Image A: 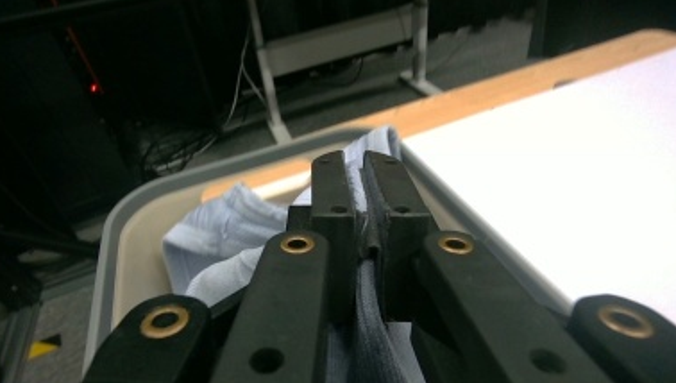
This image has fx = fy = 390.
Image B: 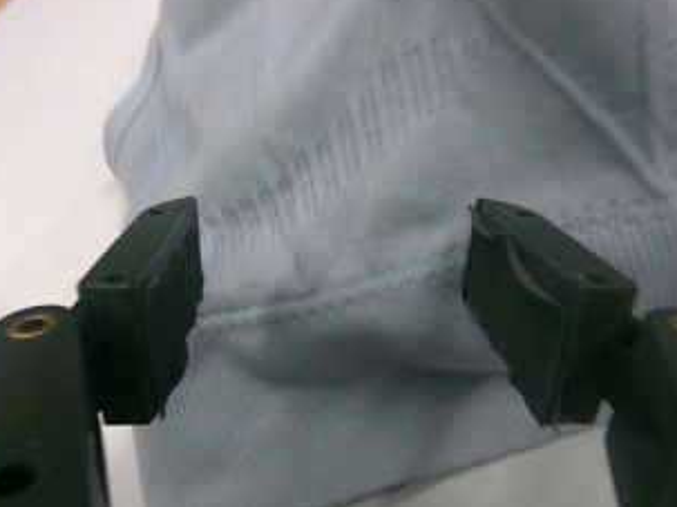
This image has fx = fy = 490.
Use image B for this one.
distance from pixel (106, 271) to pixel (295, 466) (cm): 6
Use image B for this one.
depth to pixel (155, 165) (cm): 17
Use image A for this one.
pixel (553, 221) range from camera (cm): 32
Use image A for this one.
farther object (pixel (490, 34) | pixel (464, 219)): pixel (490, 34)
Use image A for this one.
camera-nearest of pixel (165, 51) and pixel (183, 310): pixel (183, 310)
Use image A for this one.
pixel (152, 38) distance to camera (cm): 145
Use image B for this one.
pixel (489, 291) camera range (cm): 10
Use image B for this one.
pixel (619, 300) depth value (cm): 8
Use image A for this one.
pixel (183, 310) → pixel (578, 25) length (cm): 170
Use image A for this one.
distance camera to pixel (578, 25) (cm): 139
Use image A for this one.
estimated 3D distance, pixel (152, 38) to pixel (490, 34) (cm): 196
